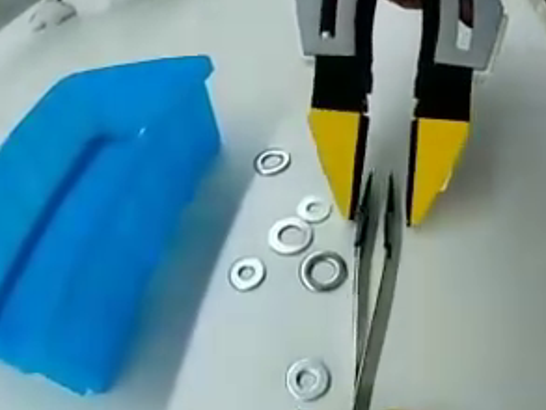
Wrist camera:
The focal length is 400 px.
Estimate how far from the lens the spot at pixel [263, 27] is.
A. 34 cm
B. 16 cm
A

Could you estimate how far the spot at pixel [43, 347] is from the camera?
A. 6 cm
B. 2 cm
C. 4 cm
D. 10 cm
D

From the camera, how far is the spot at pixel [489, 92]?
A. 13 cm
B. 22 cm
B

